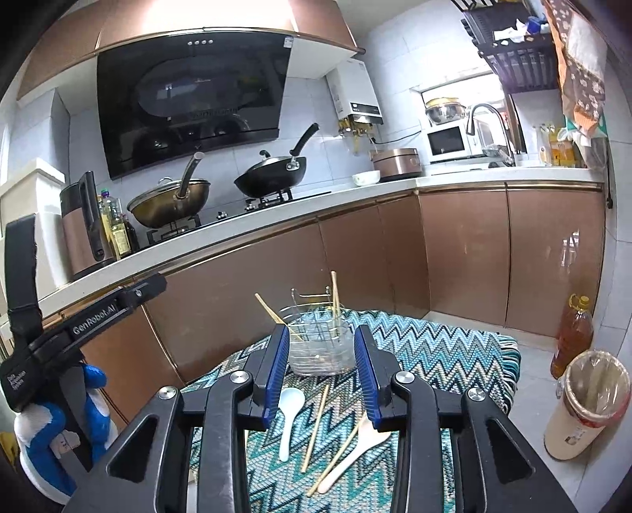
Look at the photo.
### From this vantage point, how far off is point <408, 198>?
103.3 centimeters

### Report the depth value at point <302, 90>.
126.8 centimeters

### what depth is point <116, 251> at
58.3 centimeters

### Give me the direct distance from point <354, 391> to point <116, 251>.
79.8 centimeters

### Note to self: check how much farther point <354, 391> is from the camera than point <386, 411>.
33.6 centimeters

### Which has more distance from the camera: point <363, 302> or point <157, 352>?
point <363, 302>

